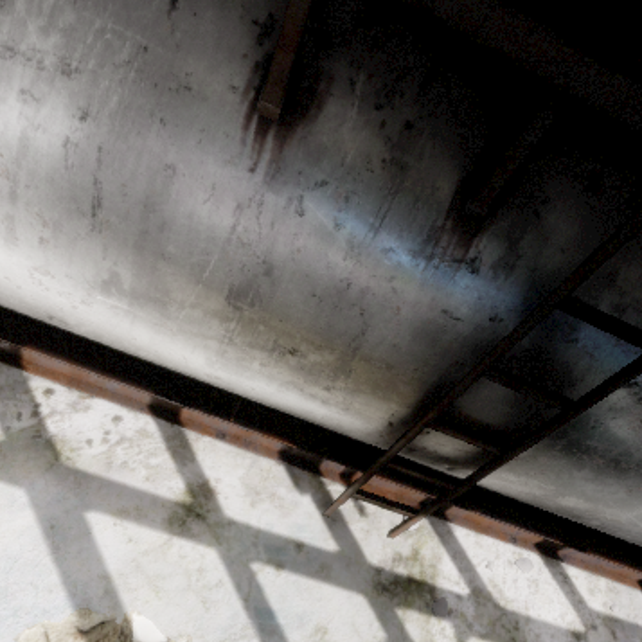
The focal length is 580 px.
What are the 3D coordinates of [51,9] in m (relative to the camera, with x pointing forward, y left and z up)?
(2.65, 1.10, 1.26)

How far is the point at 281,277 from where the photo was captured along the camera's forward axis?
3.03m

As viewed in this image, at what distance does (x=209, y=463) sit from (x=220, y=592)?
1078 millimetres

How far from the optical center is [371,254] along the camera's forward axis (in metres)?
2.93

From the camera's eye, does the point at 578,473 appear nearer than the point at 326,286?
No

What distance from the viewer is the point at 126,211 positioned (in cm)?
294

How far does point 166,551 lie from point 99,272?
231 centimetres

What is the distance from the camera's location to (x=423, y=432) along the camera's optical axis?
144 inches

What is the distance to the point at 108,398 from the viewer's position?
489cm

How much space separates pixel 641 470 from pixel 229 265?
2810 mm

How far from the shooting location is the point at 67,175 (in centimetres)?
288

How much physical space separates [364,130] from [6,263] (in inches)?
81.0

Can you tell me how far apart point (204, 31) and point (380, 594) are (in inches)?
164

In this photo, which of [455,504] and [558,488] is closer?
[558,488]

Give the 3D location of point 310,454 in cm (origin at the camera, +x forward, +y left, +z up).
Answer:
(502, 9, -120)

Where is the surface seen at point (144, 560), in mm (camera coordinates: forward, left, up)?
(4226, 1328, -1819)

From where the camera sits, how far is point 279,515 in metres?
4.78

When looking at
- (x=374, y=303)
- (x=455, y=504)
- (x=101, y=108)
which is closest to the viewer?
(x=101, y=108)

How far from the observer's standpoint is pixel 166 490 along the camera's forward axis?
460 cm

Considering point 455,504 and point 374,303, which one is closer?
point 374,303

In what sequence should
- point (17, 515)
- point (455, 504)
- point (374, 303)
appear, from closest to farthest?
point (374, 303) < point (17, 515) < point (455, 504)

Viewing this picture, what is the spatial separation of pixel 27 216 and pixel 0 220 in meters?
0.16

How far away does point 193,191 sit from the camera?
2857 mm
